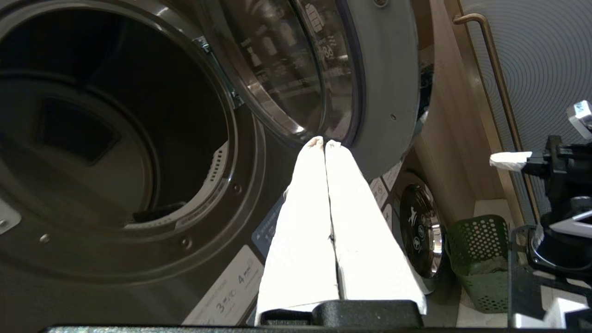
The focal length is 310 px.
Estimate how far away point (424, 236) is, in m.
1.375
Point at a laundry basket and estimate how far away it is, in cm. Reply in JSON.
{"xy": [477, 234], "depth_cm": 164.6}
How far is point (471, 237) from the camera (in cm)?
166.2
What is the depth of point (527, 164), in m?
0.493
